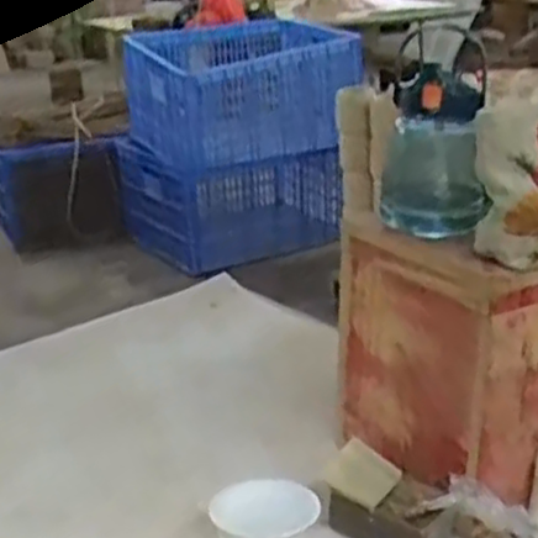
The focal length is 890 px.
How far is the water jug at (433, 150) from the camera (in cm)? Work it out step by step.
Opposite edges: (432, 62), (431, 238)
True size ≈ 19.2 cm
Apparent size = √((432 - 431)² + (238 - 62)²) = 176 px
Depth = focal length · true size / apparent size = 890 · 19.2 / 176 = 97.1 cm
